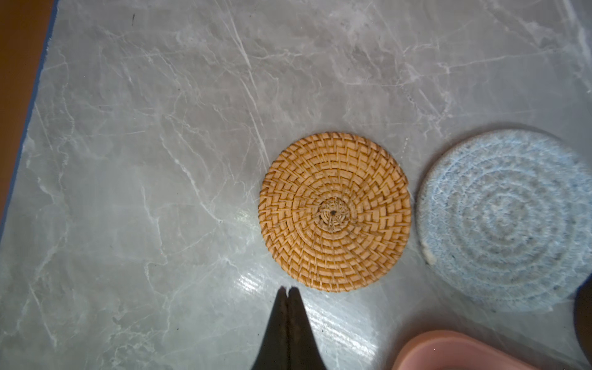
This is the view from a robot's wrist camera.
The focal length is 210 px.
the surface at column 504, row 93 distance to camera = 13.3 centimeters
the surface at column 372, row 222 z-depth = 14.3 centimeters
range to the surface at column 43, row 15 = 18.6 centimeters
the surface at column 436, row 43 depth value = 13.8 centimeters
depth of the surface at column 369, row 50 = 14.4 centimeters
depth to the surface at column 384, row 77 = 14.4 centimeters
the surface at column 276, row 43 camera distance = 15.4 centimeters
